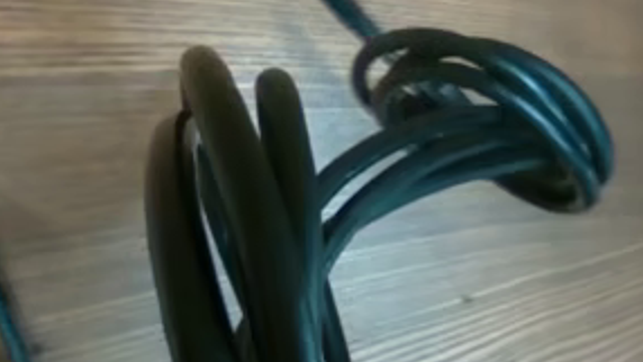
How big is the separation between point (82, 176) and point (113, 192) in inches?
0.50

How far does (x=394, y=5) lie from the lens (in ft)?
1.164

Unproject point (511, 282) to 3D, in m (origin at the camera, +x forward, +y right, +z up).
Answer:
(0.414, 0.107, -0.058)

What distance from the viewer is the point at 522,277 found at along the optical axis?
0.422 meters

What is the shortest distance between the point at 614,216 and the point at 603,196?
0.022 meters

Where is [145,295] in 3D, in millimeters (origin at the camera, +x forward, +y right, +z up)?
(262, -64, -42)

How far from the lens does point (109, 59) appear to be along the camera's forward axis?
0.256m

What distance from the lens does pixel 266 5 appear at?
0.992 feet

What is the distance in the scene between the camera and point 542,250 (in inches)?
17.22

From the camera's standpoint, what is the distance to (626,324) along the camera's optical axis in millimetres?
506

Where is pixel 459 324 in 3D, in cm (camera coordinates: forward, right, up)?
(38.4, 7.3, -7.6)

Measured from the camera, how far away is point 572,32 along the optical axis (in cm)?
46.1

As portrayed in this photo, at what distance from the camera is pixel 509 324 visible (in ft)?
1.356

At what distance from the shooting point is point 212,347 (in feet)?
0.211
